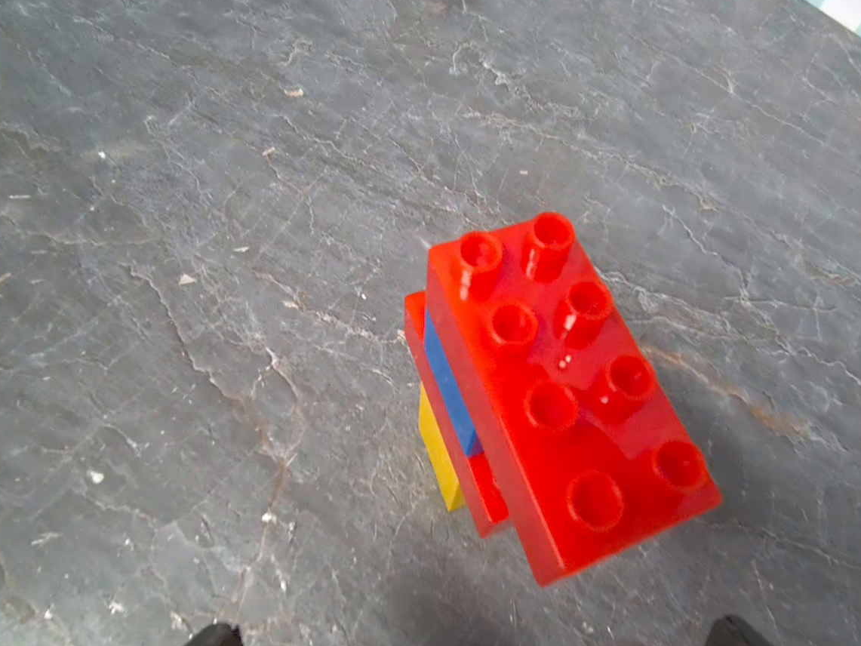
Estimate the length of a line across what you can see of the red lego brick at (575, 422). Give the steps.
True span ≈ 6.0 cm
Edge pixels: (487, 232), (632, 544)
Span in the image = √((632 − 487)² + (544 − 232)²) = 344 px
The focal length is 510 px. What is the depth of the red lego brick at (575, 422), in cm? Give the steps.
Depth = focal length × true span ÷ span in the image = 510 × 6.0 ÷ 344 = 8.9 cm
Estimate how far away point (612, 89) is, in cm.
28.7
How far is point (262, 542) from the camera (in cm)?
16.6
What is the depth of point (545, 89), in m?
0.279
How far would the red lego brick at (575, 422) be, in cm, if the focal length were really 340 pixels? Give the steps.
Depth = focal length × true span ÷ span in the image = 340 × 6.0 ÷ 344 = 5.9 cm
